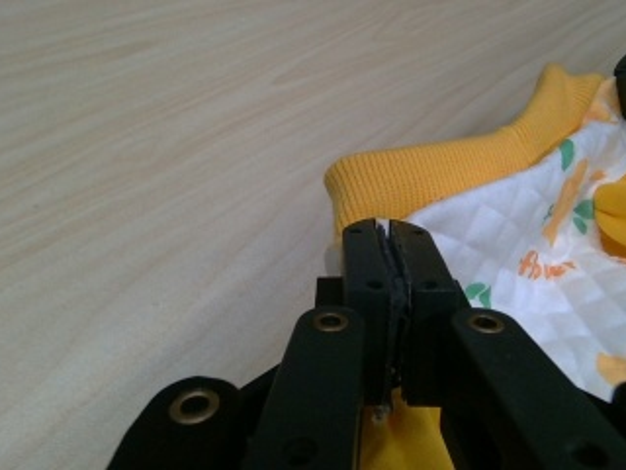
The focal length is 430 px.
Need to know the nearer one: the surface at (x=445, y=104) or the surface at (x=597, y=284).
Between the surface at (x=597, y=284) and the surface at (x=445, y=104), the nearer to the camera turns out to be the surface at (x=597, y=284).
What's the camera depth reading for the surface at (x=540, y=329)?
Looking through the camera, the surface at (x=540, y=329) is about 13 cm away.
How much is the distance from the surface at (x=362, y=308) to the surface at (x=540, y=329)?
The segment joining the surface at (x=362, y=308) and the surface at (x=540, y=329) has a length of 9 cm.
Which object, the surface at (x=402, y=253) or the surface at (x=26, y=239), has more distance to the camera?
Between the surface at (x=402, y=253) and the surface at (x=26, y=239), the greater distance from the camera belongs to the surface at (x=26, y=239).
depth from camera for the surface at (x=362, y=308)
The image puts the surface at (x=362, y=308) at a depth of 8 cm.
